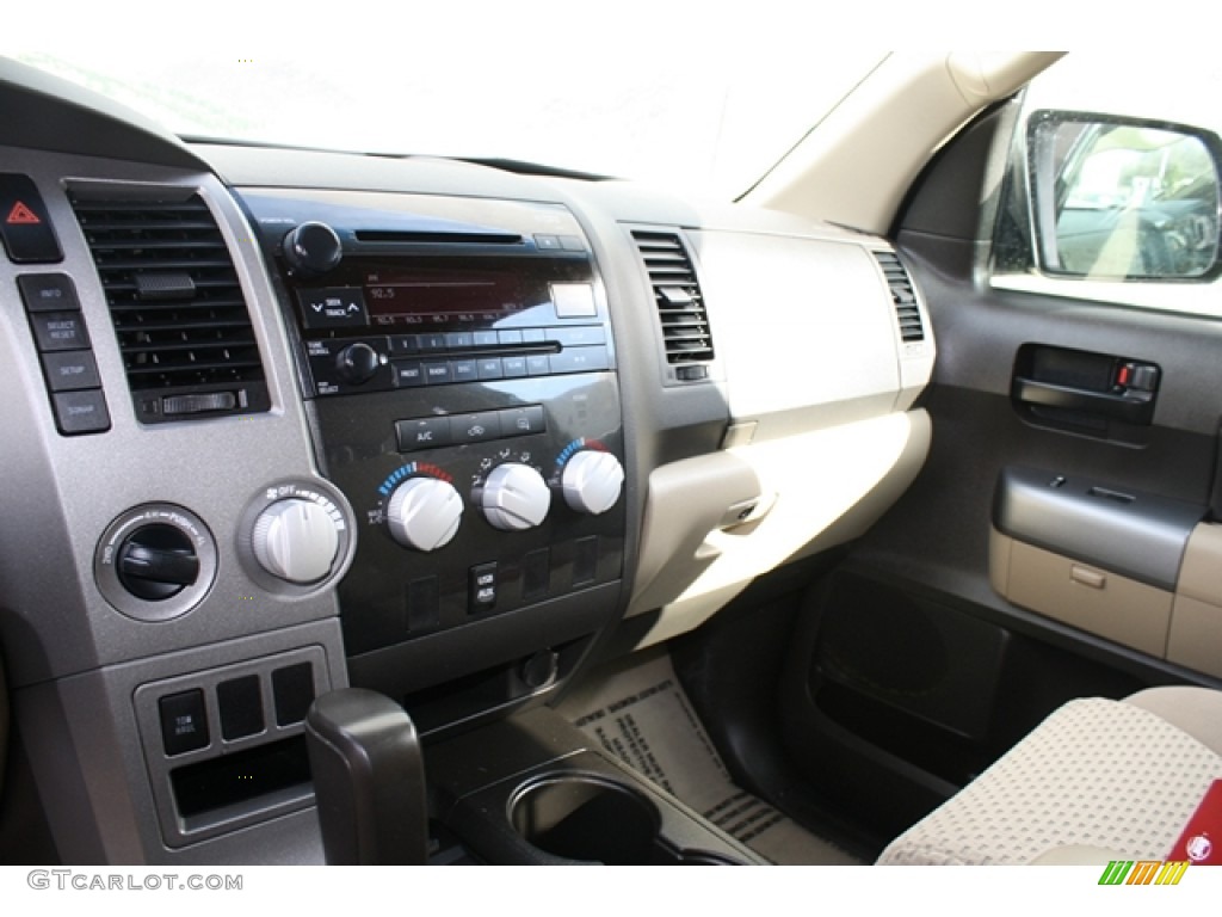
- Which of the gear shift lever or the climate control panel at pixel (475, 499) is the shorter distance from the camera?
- the gear shift lever
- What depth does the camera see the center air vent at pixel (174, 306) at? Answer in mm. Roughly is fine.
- 1002 mm
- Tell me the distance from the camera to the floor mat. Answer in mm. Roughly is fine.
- 1757 mm
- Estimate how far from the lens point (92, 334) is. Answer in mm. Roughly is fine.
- 970 mm
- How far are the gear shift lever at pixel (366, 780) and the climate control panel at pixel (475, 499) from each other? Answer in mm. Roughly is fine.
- 277 mm
